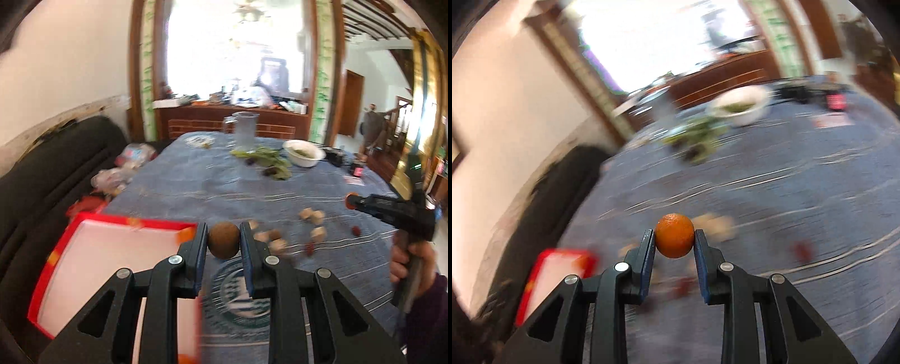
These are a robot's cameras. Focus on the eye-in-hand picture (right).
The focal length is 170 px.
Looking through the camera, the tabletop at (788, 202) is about 186 mm away.
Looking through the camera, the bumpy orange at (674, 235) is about 101 mm away.
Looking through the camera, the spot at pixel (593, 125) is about 1548 mm away.
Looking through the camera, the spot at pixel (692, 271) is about 196 mm away.
